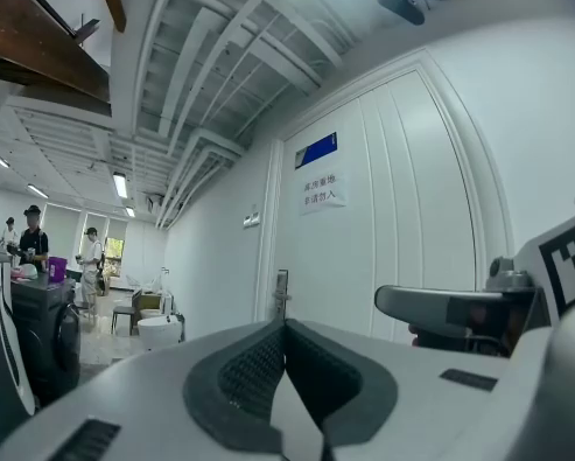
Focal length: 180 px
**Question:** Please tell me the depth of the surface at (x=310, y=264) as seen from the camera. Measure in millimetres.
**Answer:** around 781 mm

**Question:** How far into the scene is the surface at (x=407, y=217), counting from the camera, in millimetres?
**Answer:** around 522 mm

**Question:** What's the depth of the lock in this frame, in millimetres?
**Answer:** around 864 mm

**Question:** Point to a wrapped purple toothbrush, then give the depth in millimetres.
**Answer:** No wrapped purple toothbrush in view, so I can't say.

